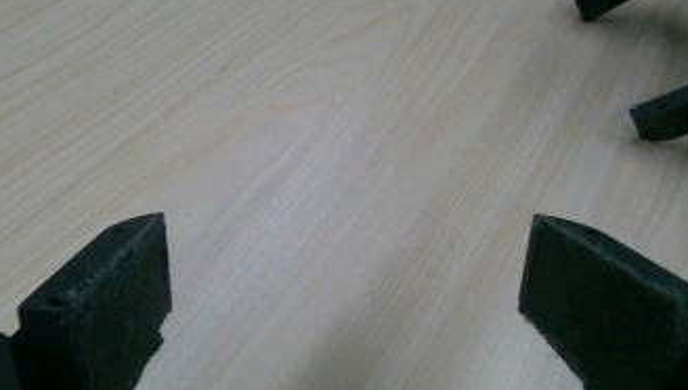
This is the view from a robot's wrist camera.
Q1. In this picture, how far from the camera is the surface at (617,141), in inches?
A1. 9.1 inches

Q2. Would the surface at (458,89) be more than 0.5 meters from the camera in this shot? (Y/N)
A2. N

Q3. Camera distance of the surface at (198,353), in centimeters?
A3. 15.1 centimeters

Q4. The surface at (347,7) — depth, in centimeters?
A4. 27.4 centimeters

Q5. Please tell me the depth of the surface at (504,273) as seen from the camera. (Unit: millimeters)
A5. 183 millimeters

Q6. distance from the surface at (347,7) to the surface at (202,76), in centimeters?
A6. 10.1 centimeters

